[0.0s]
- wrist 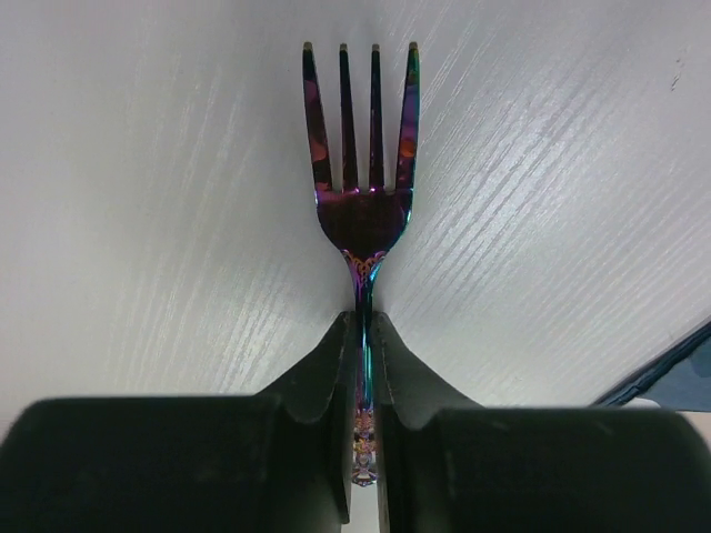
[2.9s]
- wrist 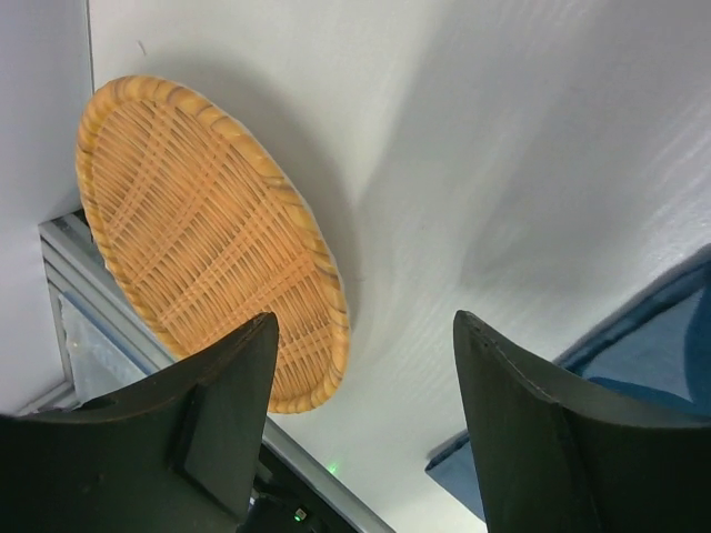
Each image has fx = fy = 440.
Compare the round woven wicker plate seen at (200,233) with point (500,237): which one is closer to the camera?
point (500,237)

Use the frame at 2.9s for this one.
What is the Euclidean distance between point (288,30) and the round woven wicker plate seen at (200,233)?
10.9 centimetres

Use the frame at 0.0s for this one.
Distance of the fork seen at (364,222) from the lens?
11.3 centimetres

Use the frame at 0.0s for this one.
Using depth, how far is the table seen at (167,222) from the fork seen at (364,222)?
5.7 centimetres

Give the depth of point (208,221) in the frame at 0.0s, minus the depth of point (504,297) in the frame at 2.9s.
-2.8 centimetres

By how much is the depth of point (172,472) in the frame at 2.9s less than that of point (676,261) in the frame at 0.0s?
5.5 centimetres

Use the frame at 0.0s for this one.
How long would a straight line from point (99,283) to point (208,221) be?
4.7 centimetres

